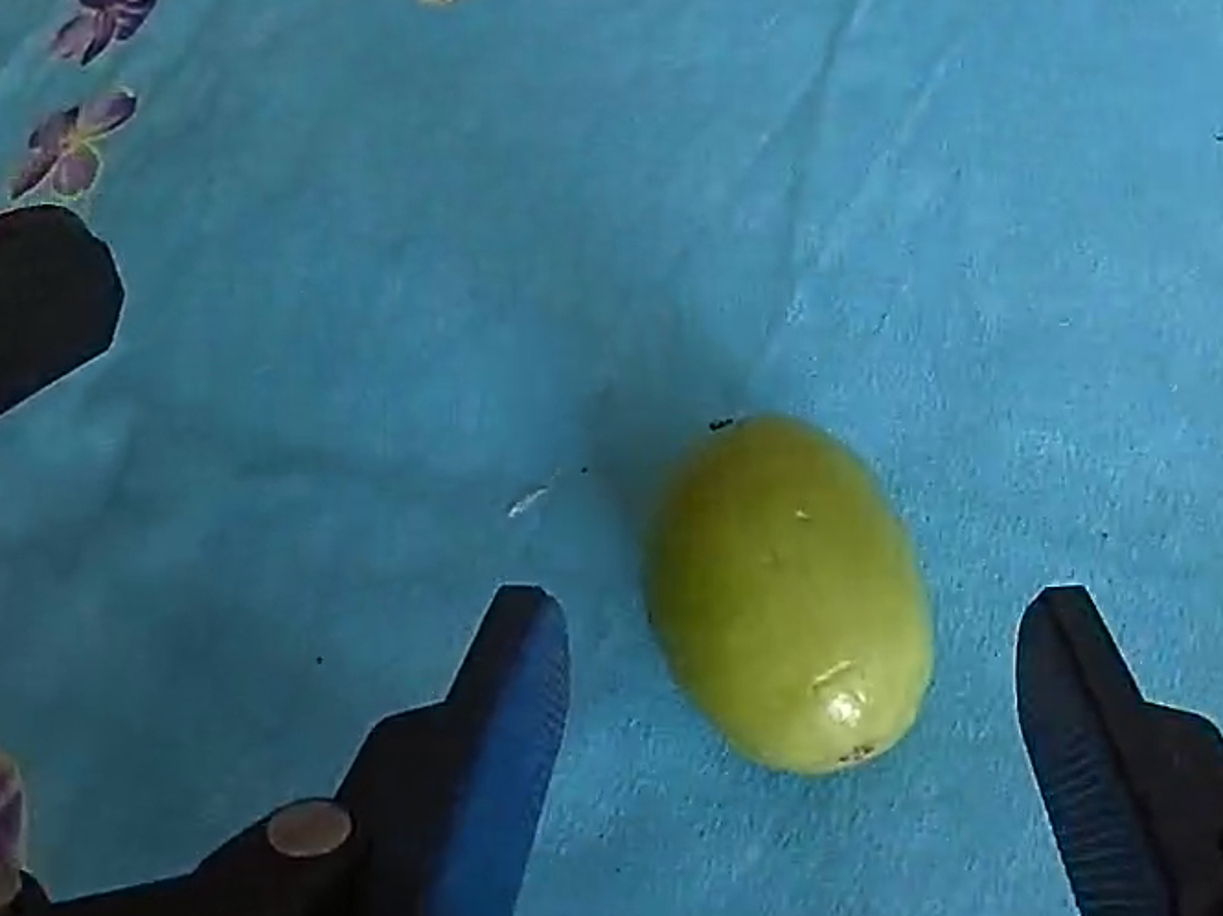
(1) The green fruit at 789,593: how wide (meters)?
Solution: About 0.036 meters.
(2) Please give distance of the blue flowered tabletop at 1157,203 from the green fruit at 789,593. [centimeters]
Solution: About 11.1 centimeters.
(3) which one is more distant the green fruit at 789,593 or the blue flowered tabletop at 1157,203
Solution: The blue flowered tabletop.
